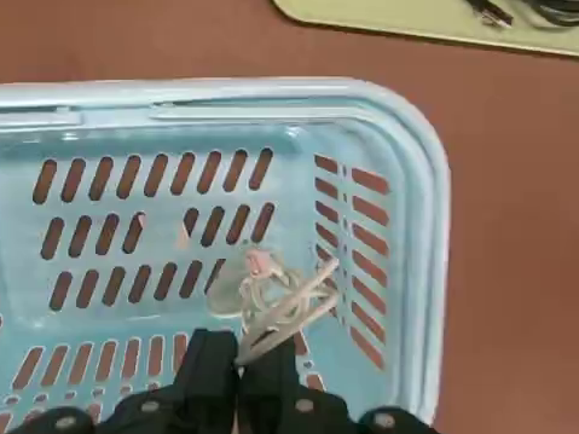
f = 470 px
Along the camera's viewing axis, the surface at (4,325) is 14.4 in out.
Along the camera's viewing axis, the surface at (122,391) is 13.1 in out.
Along the camera's viewing axis, the surface at (65,144) is 14.3 in out.
Along the camera's viewing axis, the surface at (370,351) is 12.5 in out.
Along the camera's viewing axis, the surface at (46,184) is 14.5 in out.
